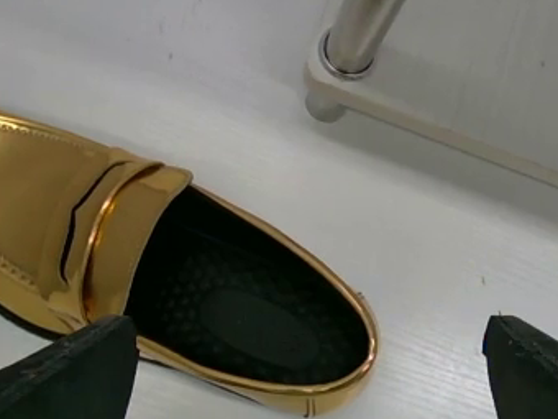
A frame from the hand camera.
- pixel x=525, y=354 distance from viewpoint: 113 mm
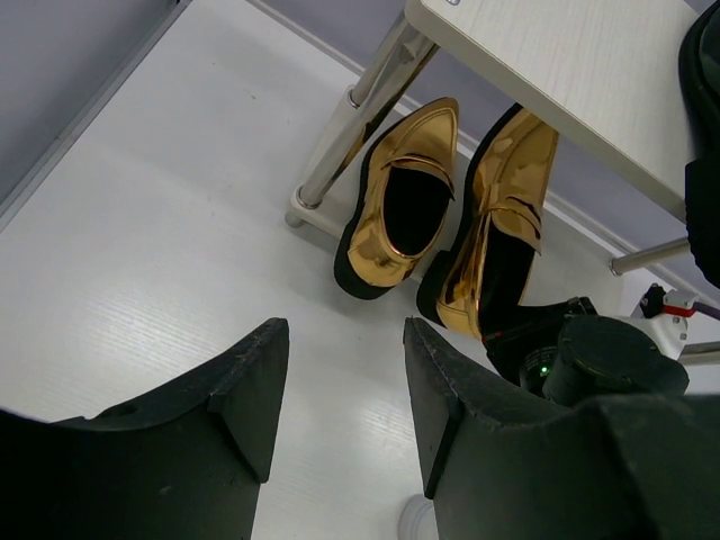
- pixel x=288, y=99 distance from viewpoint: 588 mm
